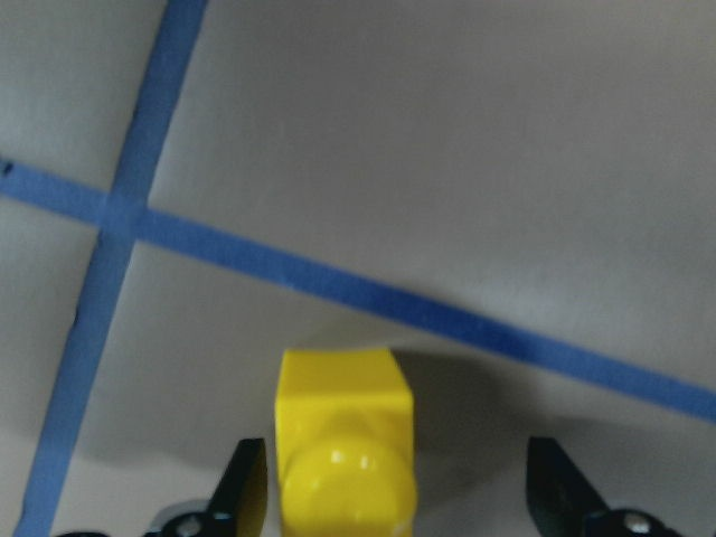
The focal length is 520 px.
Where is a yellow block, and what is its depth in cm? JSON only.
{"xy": [344, 403], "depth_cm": 11.6}
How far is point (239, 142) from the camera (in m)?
0.145
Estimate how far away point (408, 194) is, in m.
0.150
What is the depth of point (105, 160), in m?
0.143
